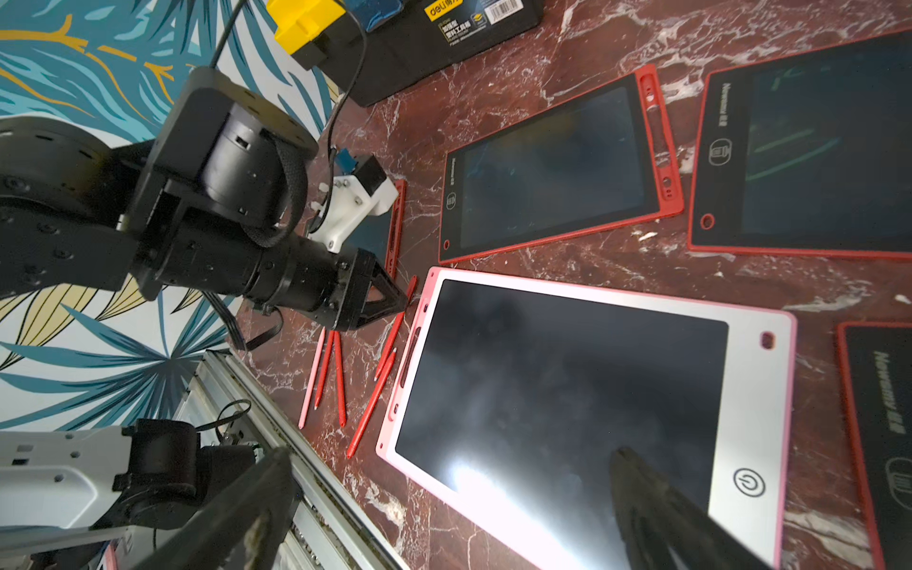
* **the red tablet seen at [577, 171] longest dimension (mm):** 222
